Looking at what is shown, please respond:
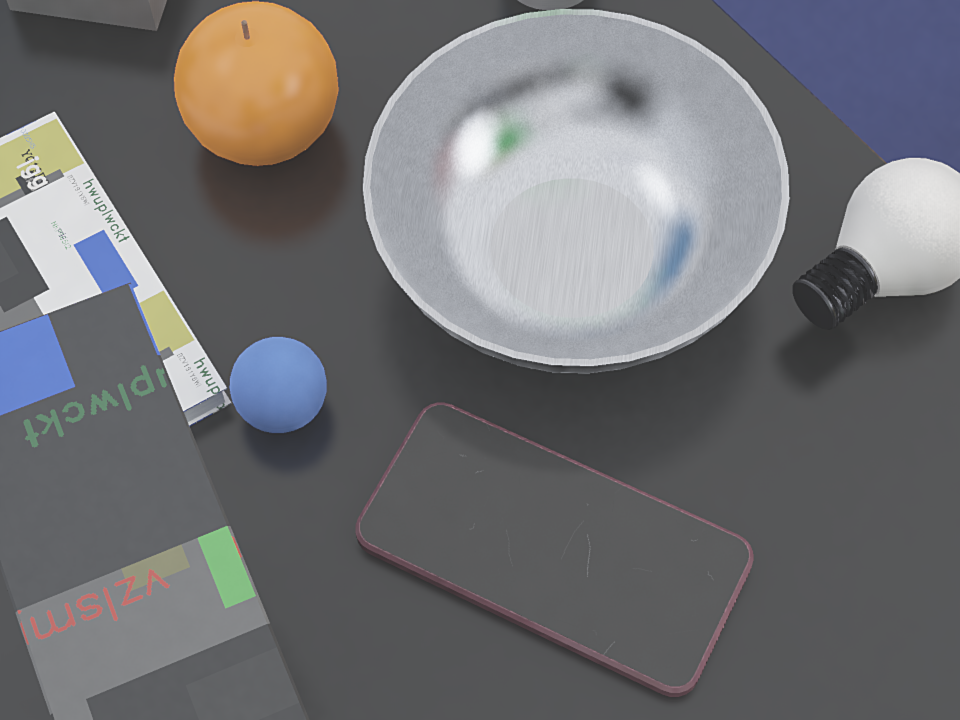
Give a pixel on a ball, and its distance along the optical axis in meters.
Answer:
[278, 385], 0.747 meters

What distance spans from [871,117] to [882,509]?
117.7 centimetres

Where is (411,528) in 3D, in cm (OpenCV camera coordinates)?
(-2.8, 6.8, 74.9)

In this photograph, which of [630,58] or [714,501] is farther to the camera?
[630,58]

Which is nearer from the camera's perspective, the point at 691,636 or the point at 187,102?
the point at 691,636

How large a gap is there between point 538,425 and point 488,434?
0.078 ft

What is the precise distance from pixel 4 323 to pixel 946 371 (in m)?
0.400

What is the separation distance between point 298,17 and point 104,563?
0.353 meters

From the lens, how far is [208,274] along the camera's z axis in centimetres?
81.6

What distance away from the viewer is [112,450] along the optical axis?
0.543 m

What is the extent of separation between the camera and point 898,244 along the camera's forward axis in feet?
2.498

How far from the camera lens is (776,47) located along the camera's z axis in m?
1.914

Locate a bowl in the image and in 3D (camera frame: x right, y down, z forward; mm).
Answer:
(576, 189), at (43, -76, 828)

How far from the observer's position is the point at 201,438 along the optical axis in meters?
0.778

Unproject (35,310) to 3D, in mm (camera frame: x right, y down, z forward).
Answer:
(-190, -21, 791)

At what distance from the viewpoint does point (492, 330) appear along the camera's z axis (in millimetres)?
783

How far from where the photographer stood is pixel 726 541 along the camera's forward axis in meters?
0.744

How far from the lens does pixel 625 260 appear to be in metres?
0.811

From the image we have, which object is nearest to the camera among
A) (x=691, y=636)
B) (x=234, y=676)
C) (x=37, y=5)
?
(x=234, y=676)
